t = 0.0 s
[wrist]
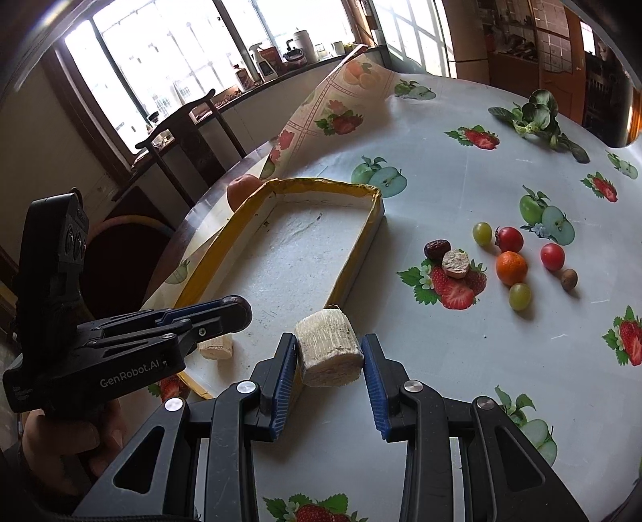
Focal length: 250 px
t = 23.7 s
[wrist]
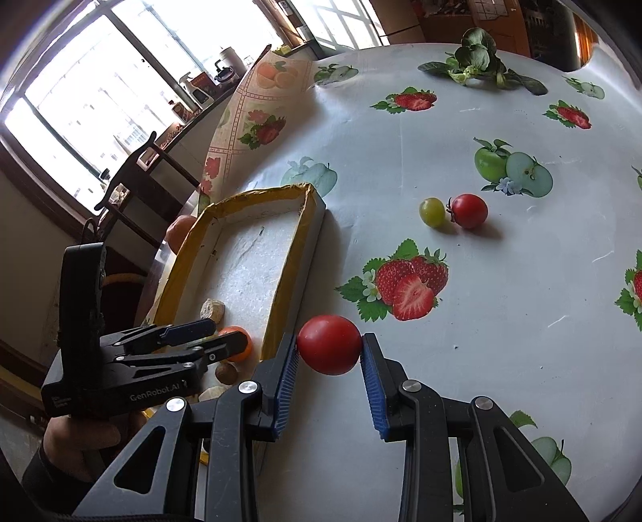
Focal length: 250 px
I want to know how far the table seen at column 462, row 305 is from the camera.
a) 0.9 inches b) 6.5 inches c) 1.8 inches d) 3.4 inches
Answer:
b) 6.5 inches
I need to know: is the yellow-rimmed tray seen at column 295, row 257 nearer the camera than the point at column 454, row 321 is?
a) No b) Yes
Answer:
a) No
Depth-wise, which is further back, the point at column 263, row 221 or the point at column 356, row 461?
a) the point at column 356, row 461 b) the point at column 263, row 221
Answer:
b) the point at column 263, row 221
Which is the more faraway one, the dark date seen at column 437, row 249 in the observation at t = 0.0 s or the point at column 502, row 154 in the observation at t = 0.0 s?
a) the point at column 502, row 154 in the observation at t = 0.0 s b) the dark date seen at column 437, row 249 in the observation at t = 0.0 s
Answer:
a) the point at column 502, row 154 in the observation at t = 0.0 s
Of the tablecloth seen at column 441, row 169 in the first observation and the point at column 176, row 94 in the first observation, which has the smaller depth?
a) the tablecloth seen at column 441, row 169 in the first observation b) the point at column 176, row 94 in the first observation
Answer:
a) the tablecloth seen at column 441, row 169 in the first observation
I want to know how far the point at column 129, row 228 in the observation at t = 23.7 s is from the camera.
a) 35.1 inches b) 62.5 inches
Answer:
a) 35.1 inches
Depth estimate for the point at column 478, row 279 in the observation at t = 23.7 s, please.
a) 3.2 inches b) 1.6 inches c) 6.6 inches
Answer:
c) 6.6 inches
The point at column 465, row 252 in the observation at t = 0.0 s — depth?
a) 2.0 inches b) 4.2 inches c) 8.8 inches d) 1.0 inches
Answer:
c) 8.8 inches
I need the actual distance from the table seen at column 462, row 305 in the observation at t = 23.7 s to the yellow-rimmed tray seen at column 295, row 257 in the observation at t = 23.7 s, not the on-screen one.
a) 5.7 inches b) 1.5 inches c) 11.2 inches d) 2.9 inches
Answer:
a) 5.7 inches
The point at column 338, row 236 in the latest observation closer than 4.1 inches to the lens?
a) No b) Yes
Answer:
a) No
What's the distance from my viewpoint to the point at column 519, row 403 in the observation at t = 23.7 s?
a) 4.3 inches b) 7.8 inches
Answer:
a) 4.3 inches
